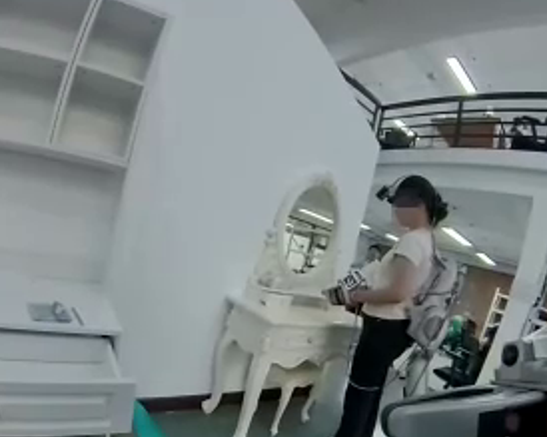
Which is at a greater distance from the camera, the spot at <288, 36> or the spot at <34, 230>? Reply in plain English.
The spot at <288, 36> is deeper.
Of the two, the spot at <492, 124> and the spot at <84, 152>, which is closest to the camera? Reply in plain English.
It looks like the spot at <84, 152> is nearer.
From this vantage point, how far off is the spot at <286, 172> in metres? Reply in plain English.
The camera is 1.87 meters from the spot at <286, 172>.
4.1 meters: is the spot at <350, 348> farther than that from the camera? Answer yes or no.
no
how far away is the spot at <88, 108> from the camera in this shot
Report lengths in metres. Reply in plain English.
Roughly 1.19 meters.
